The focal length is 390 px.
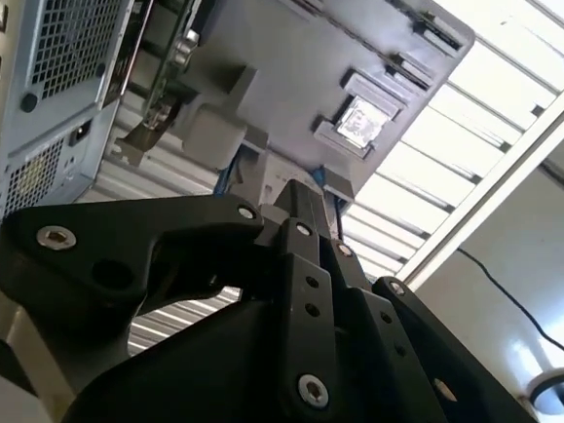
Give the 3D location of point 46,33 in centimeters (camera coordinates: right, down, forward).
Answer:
(-11.2, -8.4, 18.3)

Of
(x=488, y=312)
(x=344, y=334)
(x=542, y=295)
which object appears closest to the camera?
(x=344, y=334)

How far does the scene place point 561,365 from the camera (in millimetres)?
1677

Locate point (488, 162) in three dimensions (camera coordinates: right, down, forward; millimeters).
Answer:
(201, -48, 371)

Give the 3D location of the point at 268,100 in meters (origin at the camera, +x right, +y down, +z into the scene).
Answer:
(-0.012, -0.097, 0.338)

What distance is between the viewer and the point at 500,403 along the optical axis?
80mm

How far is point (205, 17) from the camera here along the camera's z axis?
0.240 metres

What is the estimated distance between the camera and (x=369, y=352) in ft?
0.262

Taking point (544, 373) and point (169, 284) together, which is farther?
point (544, 373)

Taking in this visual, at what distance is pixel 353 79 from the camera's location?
317mm

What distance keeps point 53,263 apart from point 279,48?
0.951 feet

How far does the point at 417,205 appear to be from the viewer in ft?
1.312

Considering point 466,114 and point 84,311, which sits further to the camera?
point 466,114

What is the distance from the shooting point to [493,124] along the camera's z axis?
35.1 cm

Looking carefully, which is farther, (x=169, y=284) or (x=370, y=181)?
(x=370, y=181)

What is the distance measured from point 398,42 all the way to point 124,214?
29.2 centimetres

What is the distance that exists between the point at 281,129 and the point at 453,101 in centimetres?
15.7

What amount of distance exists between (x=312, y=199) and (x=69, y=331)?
10.0 centimetres

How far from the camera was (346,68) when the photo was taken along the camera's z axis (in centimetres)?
32.1

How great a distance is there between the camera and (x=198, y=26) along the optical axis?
0.799ft

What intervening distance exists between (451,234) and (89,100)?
0.369 metres

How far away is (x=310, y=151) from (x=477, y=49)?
6.48 inches

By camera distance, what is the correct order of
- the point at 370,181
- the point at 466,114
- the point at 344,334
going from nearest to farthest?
the point at 344,334 < the point at 466,114 < the point at 370,181
